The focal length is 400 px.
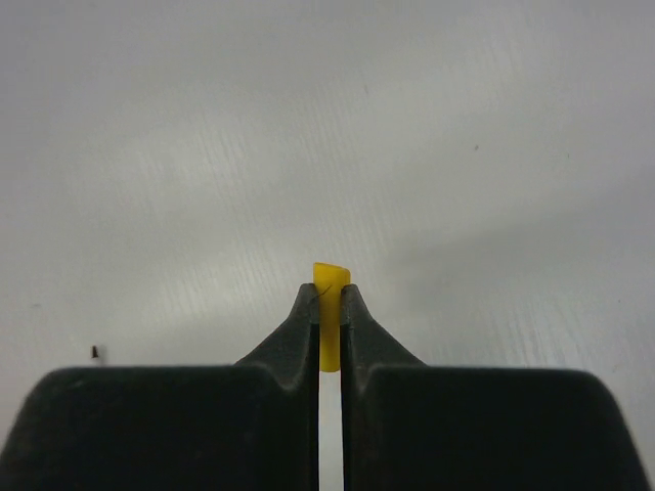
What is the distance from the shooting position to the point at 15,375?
24.3 centimetres

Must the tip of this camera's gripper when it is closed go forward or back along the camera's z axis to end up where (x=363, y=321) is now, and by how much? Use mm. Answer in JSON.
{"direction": "back", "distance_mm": 45}

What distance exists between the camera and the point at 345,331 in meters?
0.098

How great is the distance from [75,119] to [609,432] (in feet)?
0.888

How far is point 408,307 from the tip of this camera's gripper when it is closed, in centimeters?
6.2

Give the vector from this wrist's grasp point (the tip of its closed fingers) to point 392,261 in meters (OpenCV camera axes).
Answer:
(0.030, -0.011, 0.047)

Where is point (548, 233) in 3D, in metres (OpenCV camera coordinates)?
(0.098, -0.008, 0.183)

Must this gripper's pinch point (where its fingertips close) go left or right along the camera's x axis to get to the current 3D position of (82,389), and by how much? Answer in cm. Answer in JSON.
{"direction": "left", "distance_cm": 2.0}

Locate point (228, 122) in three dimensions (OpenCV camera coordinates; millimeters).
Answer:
(-55, -67, 207)

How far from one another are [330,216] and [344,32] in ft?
0.294

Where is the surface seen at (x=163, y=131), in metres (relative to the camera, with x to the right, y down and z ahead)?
(-0.092, -0.064, 0.215)

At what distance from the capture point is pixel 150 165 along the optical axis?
8.55 inches

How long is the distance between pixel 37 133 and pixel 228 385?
266mm

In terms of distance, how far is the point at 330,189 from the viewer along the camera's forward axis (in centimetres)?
20.0

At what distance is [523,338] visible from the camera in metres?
0.188

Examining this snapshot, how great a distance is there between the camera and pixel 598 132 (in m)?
0.176

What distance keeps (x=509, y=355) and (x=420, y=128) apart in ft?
0.380

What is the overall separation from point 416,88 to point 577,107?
72mm

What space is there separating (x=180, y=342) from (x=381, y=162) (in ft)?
0.475

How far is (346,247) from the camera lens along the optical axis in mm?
201

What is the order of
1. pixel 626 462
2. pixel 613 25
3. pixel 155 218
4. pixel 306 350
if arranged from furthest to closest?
pixel 155 218
pixel 613 25
pixel 306 350
pixel 626 462

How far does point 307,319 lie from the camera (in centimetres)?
10.6

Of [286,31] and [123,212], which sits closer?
[286,31]

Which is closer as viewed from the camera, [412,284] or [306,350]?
[306,350]

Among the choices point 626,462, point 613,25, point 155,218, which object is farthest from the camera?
point 155,218

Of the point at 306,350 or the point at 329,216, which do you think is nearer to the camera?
the point at 306,350

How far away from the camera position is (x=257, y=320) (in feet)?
0.695
